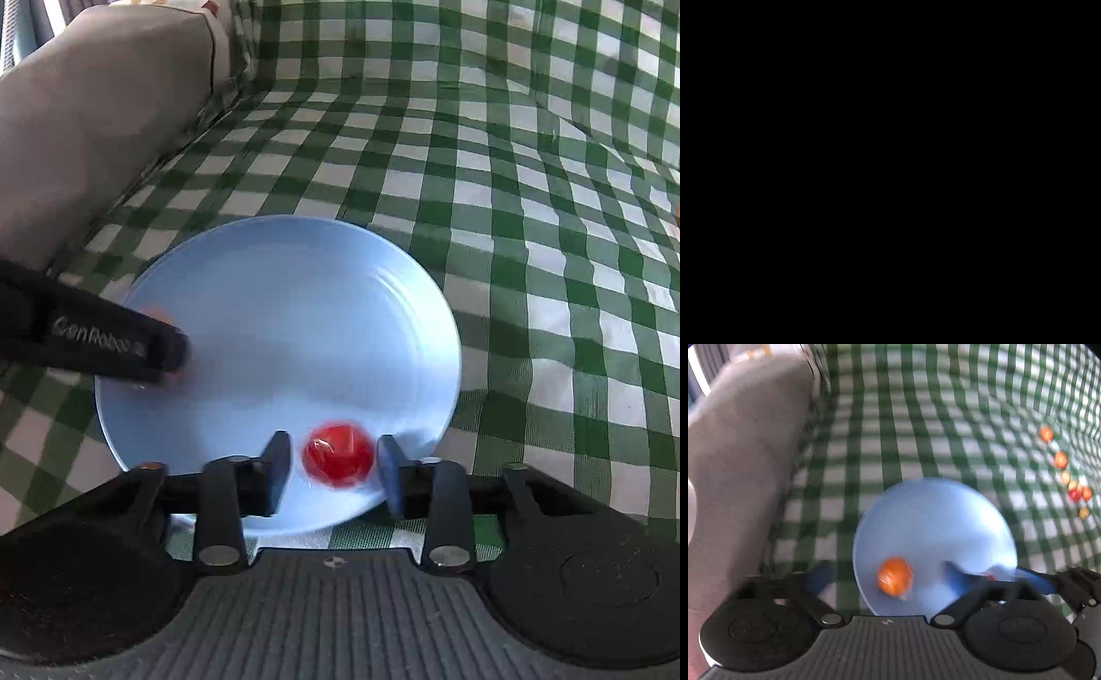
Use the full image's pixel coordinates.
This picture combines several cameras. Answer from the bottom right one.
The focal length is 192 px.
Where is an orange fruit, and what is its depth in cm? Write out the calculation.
Position in the image: (895, 579)
Endpoints: (877, 573), (913, 579)
Size in pixels = sqrt((913 - 877)^2 + (579 - 573)^2) = 36 px
Real size ≈ 3.7 cm
Depth = focal length * real size / size in pixels = 192 * 3.7 / 36 = 19.7 cm
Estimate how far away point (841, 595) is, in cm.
19.7
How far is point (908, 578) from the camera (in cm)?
18.8
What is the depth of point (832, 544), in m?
0.224
